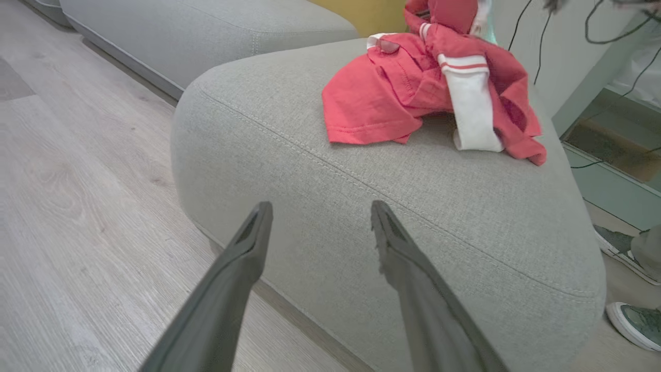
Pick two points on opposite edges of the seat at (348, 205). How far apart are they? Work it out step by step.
Actual size ≈ 55.0 cm
Edge pixels: (181, 205), (583, 205)
Size in the image = 583 - 181 = 402 px
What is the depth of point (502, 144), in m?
0.277
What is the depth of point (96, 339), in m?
0.353
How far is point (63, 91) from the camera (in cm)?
77.1
